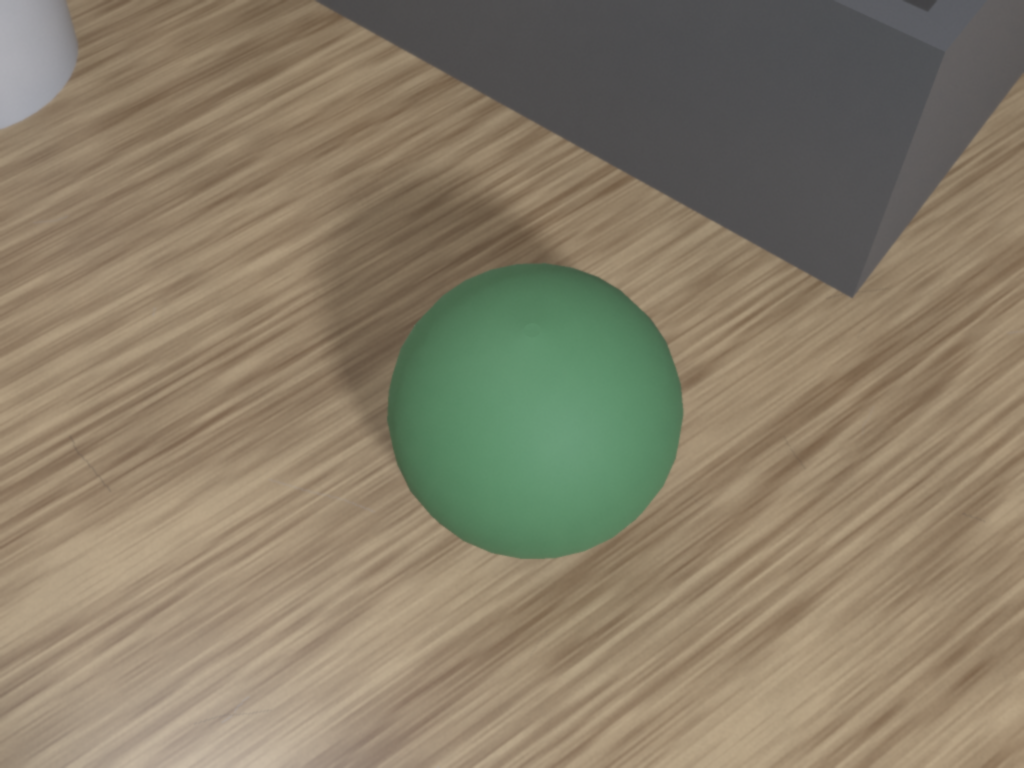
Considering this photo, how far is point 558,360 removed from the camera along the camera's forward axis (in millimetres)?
201

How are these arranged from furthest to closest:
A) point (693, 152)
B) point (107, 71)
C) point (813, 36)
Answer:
1. point (107, 71)
2. point (693, 152)
3. point (813, 36)

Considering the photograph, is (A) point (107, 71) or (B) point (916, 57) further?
(A) point (107, 71)

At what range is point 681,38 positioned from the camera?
247mm

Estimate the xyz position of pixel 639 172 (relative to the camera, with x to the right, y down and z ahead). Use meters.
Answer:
(0.031, -0.052, 0.291)

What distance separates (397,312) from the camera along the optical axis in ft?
0.904

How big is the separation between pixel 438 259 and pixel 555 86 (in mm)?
51

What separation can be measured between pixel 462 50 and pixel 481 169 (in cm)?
3.2

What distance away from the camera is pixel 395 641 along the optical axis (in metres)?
0.235

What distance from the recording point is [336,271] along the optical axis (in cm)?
28.2

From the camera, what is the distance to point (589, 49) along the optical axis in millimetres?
269

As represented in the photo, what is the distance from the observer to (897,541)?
242 millimetres

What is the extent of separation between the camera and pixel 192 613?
9.43 inches

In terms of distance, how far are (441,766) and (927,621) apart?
0.326 feet

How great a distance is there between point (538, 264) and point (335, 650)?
0.086 m

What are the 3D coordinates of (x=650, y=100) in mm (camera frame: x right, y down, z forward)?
(32, -64, 268)

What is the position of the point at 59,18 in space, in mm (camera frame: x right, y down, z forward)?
(-117, -94, 305)

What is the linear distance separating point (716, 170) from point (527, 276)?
78 mm

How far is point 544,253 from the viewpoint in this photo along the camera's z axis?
28.3 centimetres

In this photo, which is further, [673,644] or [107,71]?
[107,71]

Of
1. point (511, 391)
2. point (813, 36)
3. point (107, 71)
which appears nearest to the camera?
point (511, 391)

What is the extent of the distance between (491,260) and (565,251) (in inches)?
0.70

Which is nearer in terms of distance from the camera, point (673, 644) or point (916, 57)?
point (916, 57)
